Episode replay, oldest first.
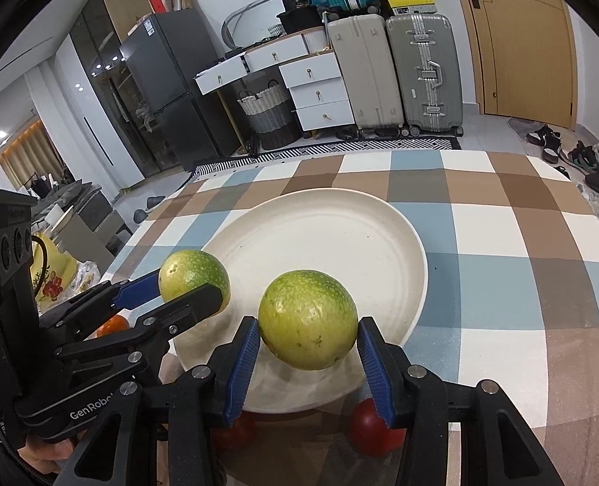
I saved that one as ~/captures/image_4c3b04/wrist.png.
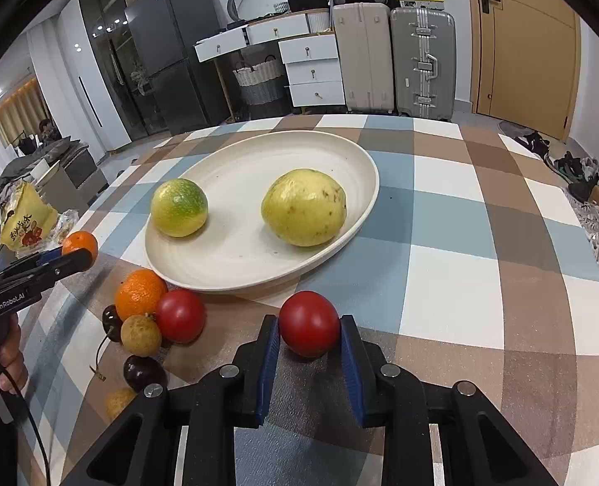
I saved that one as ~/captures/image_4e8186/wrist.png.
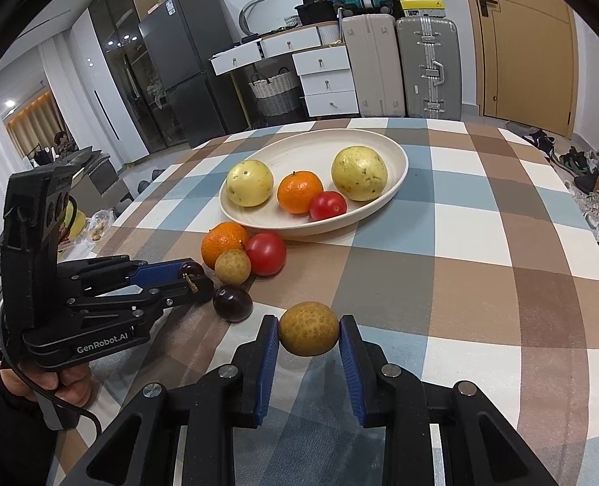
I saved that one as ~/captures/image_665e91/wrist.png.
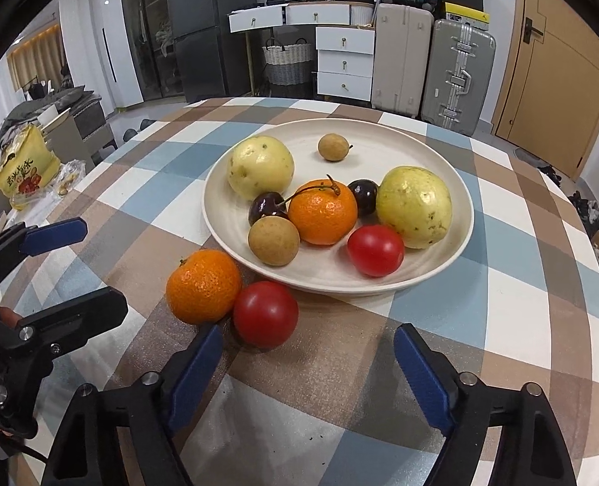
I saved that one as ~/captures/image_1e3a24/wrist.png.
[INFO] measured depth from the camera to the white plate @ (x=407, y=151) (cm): 24.0
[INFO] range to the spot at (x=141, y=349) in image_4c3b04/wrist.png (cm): 8.8
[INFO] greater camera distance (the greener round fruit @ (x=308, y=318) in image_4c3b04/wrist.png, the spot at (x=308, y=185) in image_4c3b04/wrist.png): spot at (x=308, y=185) in image_4c3b04/wrist.png
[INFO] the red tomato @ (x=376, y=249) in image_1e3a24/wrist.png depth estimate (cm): 14.2
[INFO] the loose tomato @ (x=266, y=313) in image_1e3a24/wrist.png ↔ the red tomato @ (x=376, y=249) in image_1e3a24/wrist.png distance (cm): 7.1
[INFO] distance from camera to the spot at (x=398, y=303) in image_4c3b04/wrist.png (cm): 16.8
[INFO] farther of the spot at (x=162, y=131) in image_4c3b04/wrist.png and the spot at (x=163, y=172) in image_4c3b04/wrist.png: spot at (x=163, y=172) in image_4c3b04/wrist.png
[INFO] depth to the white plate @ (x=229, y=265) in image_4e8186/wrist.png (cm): 19.7
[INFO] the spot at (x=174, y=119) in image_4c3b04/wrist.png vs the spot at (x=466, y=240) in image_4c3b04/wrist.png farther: spot at (x=174, y=119) in image_4c3b04/wrist.png
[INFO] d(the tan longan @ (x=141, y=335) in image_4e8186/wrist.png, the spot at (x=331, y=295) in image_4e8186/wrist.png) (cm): 12.5
